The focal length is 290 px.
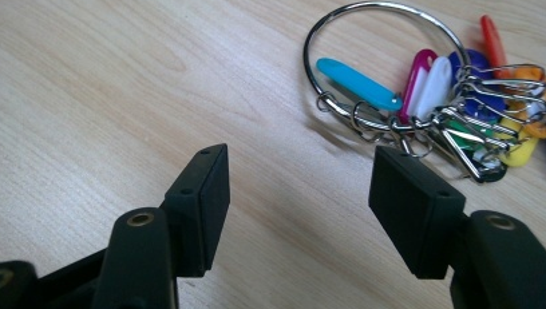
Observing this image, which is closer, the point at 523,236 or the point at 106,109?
the point at 523,236

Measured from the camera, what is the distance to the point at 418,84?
0.465 feet

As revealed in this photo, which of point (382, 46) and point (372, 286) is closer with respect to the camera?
point (372, 286)

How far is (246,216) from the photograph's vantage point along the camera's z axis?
0.442 feet

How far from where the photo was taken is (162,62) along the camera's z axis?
152 millimetres

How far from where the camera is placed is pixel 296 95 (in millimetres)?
152

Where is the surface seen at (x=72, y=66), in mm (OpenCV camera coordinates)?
(-101, -45, 148)

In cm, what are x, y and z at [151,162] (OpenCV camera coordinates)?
(-5.7, 0.4, 13.8)

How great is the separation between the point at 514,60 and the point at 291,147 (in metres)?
0.14

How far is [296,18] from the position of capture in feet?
0.54

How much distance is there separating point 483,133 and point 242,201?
117mm

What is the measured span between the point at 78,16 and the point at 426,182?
0.601 ft

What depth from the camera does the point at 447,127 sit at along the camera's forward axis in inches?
5.20

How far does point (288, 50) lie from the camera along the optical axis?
0.520ft

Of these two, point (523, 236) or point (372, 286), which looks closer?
point (523, 236)

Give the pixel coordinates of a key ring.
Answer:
[384,70]

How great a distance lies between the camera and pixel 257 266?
5.09 inches

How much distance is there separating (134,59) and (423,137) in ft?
0.49
